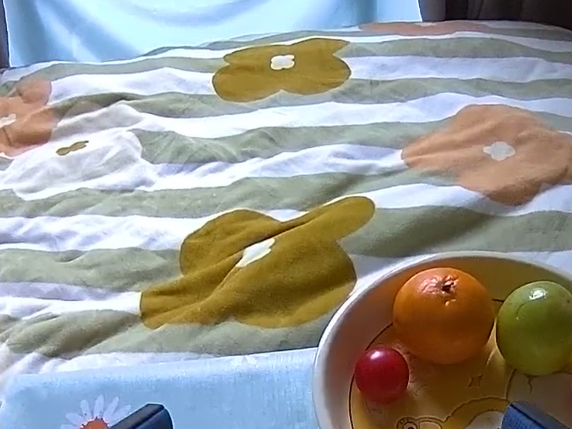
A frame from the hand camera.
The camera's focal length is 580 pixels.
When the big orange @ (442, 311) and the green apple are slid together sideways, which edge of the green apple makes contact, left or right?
left
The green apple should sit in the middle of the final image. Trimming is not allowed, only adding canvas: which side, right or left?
right
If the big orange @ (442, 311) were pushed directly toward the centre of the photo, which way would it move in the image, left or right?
left
